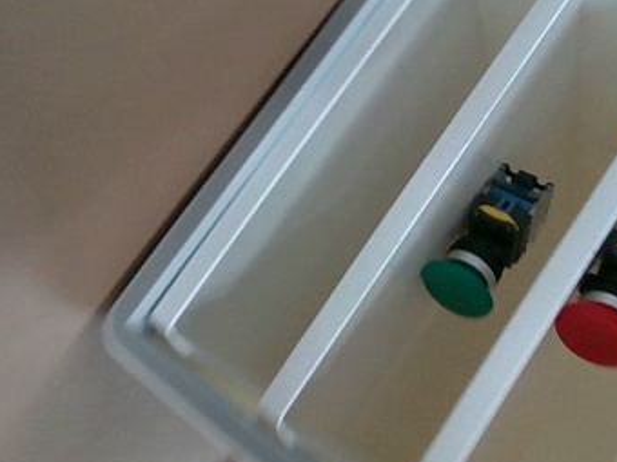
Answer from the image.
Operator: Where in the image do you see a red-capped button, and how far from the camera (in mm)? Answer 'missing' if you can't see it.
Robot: x=605, y=319, 290 millimeters
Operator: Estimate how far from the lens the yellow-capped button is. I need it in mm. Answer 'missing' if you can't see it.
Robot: missing
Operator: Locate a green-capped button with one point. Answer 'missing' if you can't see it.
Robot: x=470, y=272
